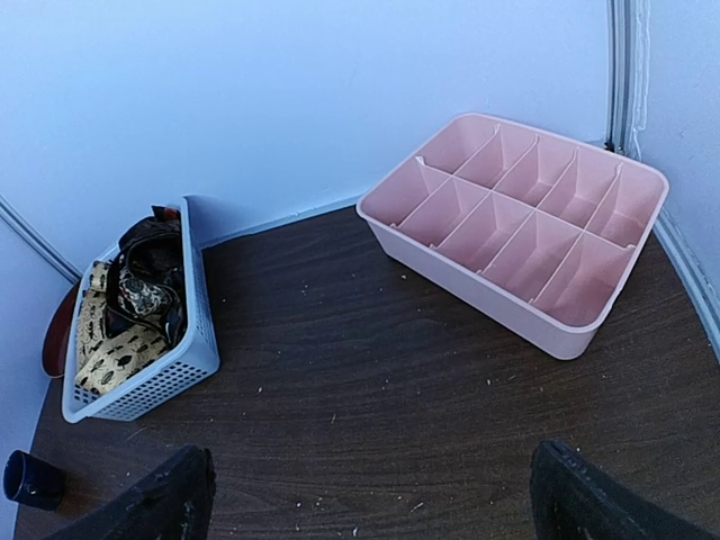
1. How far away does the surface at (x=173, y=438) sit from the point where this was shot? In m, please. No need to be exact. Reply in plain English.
The surface at (x=173, y=438) sits 0.43 m from the camera.
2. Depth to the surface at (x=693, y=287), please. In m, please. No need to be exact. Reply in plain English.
In this image, the depth of the surface at (x=693, y=287) is roughly 0.34 m.
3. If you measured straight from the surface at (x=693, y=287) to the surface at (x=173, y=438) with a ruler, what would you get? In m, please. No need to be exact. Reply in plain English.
distance from the surface at (x=693, y=287) to the surface at (x=173, y=438) is roughly 0.68 m
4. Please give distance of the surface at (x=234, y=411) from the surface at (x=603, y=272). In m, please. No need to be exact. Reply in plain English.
In the real scene, the surface at (x=234, y=411) and the surface at (x=603, y=272) are separated by 0.45 m, point to point.
